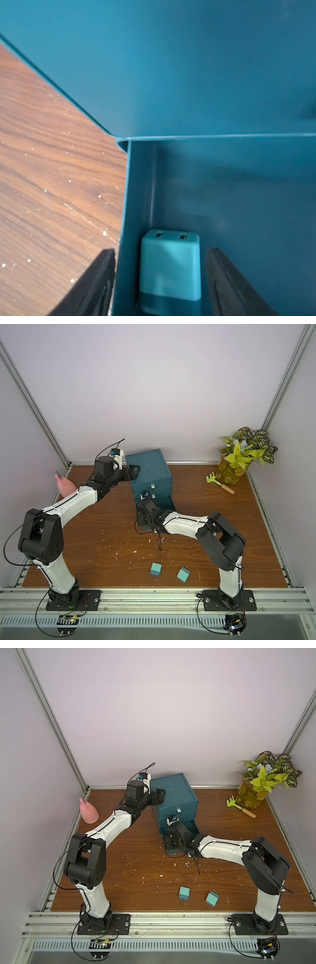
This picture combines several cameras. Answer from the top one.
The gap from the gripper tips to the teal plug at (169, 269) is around 3 cm.
